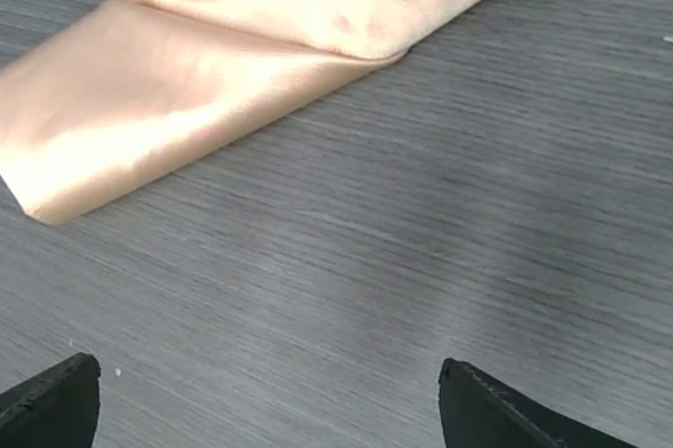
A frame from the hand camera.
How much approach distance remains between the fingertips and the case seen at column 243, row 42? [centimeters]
approx. 14.6 cm
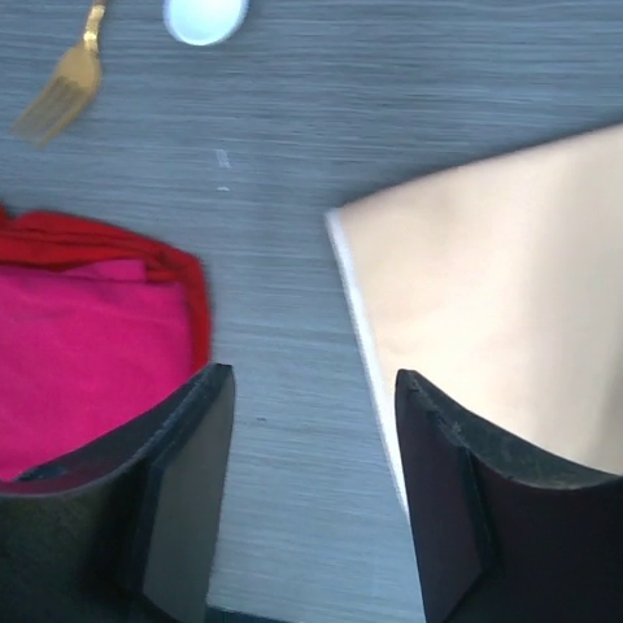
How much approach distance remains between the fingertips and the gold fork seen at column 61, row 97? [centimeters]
approx. 22.4 cm
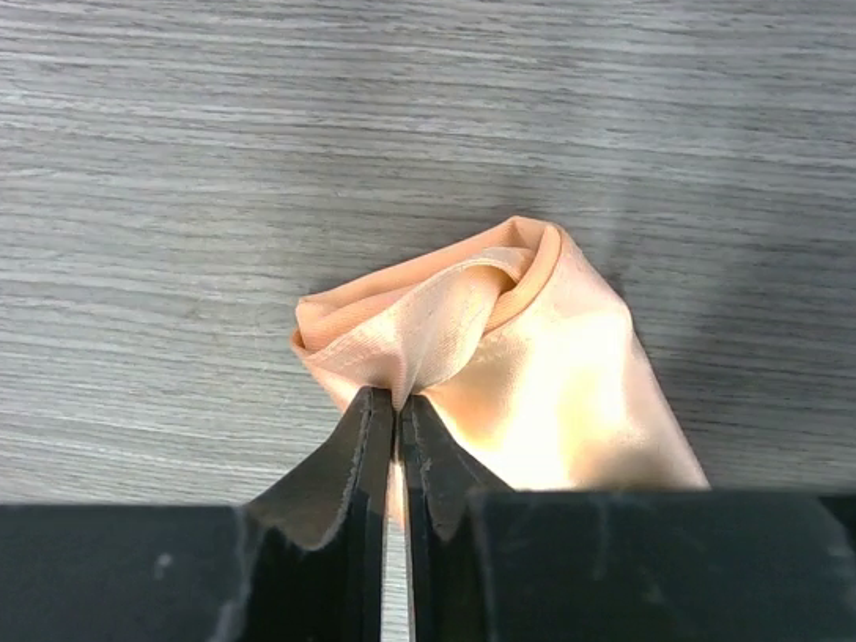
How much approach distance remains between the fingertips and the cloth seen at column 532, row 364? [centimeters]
approx. 0.7 cm
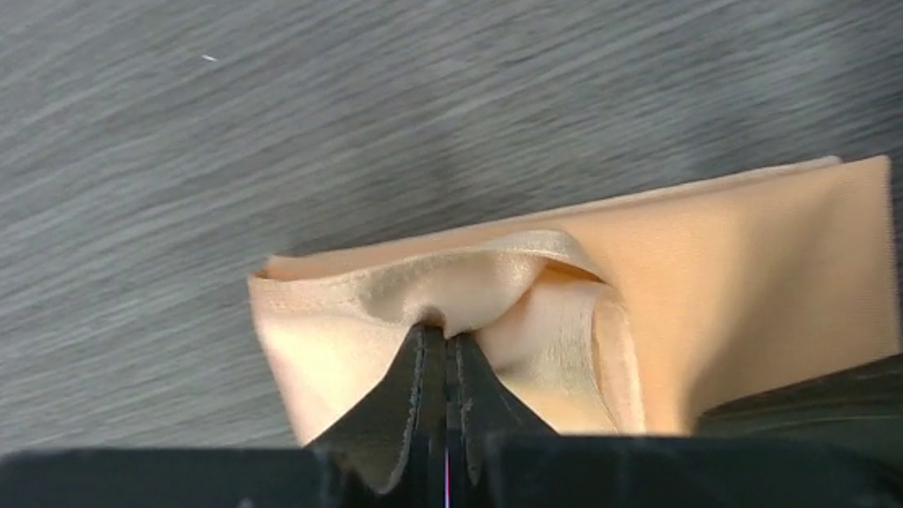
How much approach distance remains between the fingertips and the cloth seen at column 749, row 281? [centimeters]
approx. 1.0 cm
